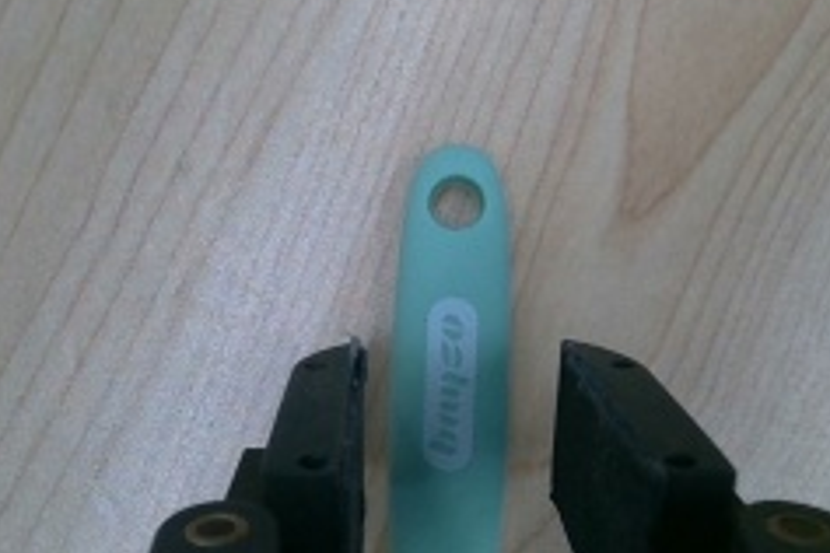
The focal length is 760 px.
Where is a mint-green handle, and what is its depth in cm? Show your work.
Pixel: (450, 323)
Opposite edges: (392, 464), (501, 467)
Size in pixels = sqrt((501 - 392)**2 + (467 - 464)**2) = 109 px
Actual size ~ 1.6 cm
Distance from the camera = focal length * actual size / size in pixels = 760 * 1.6 / 109 = 11.2 cm
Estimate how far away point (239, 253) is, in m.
0.12
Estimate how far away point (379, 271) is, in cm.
11.7
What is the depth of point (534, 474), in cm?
11.8
